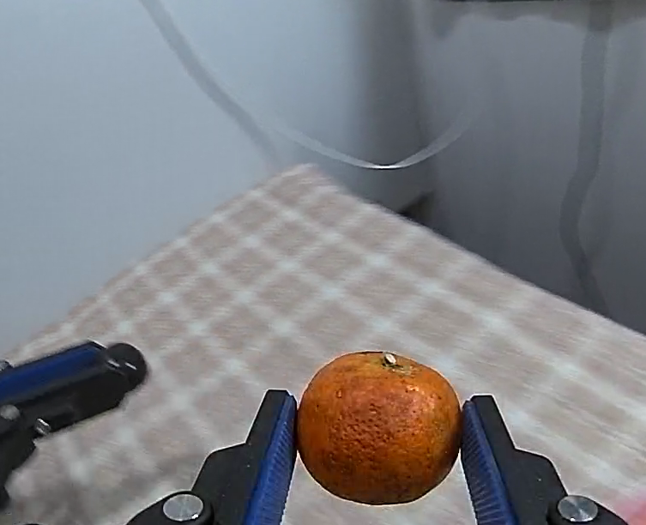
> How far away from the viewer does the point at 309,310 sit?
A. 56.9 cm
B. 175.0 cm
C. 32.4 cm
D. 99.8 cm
C. 32.4 cm
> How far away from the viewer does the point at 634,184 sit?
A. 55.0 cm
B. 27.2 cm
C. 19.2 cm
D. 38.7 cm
D. 38.7 cm
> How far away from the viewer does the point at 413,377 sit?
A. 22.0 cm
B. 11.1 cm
B. 11.1 cm
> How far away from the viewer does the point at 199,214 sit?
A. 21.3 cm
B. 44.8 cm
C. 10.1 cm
B. 44.8 cm
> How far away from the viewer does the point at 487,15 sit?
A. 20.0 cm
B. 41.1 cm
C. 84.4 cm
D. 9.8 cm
B. 41.1 cm
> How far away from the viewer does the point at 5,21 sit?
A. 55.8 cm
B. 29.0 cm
B. 29.0 cm
